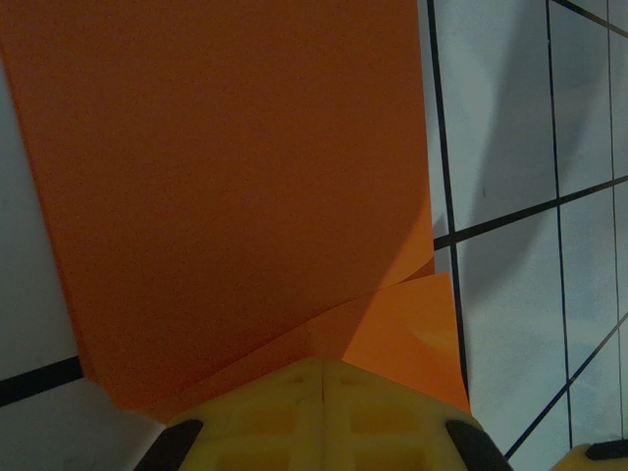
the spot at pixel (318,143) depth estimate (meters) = 0.094
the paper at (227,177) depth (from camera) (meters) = 0.079
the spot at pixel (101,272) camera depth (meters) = 0.065
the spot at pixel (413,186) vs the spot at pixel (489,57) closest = spot at pixel (413,186)
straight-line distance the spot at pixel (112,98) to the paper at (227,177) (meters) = 0.024
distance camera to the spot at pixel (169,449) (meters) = 0.057
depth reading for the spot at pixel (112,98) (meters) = 0.066
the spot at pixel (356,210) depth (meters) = 0.102
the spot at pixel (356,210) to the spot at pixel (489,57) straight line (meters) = 0.096
